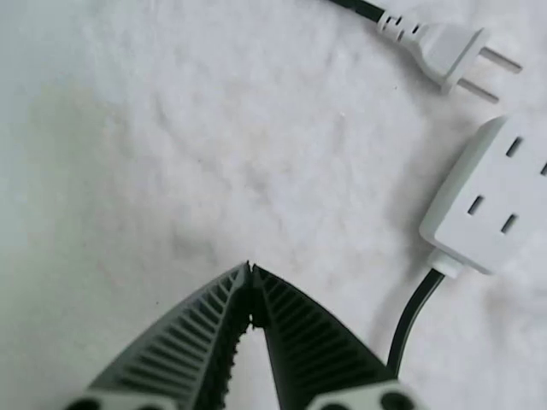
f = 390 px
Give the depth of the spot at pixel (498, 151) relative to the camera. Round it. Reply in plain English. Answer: Its depth is about 0.12 m.
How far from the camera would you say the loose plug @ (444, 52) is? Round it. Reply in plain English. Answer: It's roughly 0.14 m from the lens.
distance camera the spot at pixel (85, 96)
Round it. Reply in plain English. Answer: It's about 0.18 m away.
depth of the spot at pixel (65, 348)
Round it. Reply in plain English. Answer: The depth is 0.18 m.
